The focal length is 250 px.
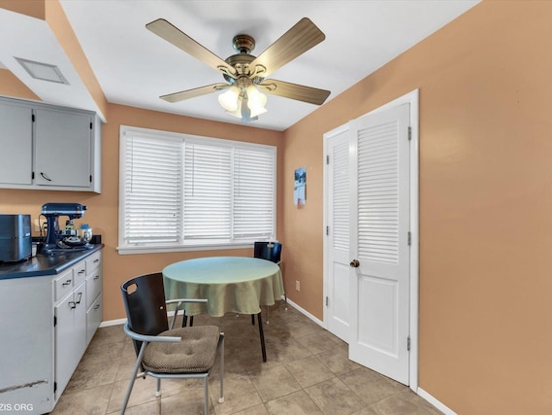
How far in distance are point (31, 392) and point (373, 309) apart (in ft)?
8.38

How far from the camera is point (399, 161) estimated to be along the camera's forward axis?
2.05 metres

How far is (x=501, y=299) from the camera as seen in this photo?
1.47m

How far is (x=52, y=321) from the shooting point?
164cm

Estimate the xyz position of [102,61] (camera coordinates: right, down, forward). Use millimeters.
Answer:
(-1564, -1310, 2189)

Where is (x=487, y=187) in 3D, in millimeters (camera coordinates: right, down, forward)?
(1309, -126, 1539)

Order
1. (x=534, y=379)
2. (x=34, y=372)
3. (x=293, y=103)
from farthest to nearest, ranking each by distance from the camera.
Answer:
1. (x=293, y=103)
2. (x=34, y=372)
3. (x=534, y=379)

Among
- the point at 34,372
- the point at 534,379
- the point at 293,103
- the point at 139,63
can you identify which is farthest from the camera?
the point at 293,103

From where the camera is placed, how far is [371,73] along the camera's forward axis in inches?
93.0

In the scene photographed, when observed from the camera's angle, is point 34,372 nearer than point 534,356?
No

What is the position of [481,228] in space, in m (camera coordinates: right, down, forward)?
(1.30, 0.13, 1.57)

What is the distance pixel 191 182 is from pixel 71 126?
140 centimetres

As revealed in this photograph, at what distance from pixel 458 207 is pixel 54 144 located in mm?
3674

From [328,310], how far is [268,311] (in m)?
0.77

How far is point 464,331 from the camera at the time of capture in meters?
1.64

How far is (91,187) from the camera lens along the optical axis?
268 centimetres

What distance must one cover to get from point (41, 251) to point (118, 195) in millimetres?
964

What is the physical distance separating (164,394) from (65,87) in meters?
2.69

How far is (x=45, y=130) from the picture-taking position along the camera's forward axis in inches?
96.7

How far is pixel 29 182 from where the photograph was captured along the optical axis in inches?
94.6

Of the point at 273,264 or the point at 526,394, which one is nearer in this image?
the point at 526,394

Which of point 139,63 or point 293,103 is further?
point 293,103

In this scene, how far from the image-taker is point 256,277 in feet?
6.98
